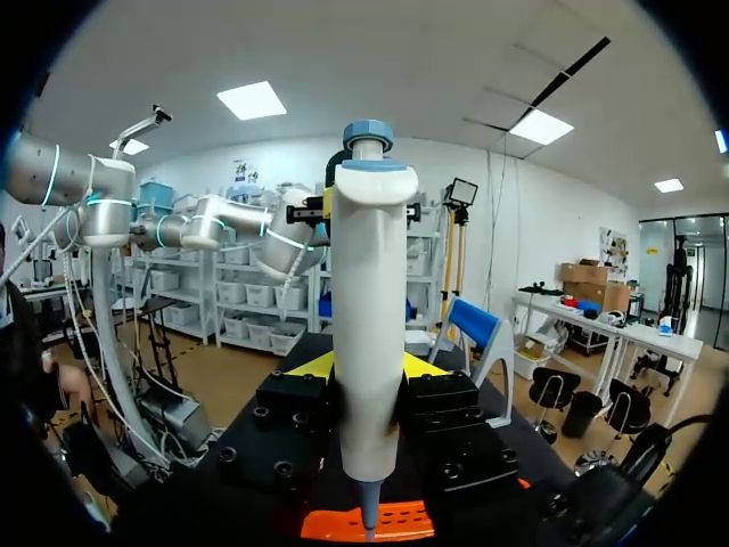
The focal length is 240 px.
Which sits in front relative to the camera, point column 560, row 296 or point column 212, row 430?
1. point column 560, row 296
2. point column 212, row 430
Answer: 2
Which sits in front relative to the camera, point column 240, row 275 or point column 412, row 225?
1. point column 412, row 225
2. point column 240, row 275
Answer: 1
Which sits in front relative to the camera, point column 212, row 435 or point column 527, row 161?
1. point column 212, row 435
2. point column 527, row 161
Answer: 1
i need the depth for point column 275, row 323
1. 4.25 m
2. 2.45 m
Answer: 2
How far apart, point to point, are point column 212, row 430 and point column 560, row 296?
1. 4.68 m
2. 3.10 m
Answer: 2
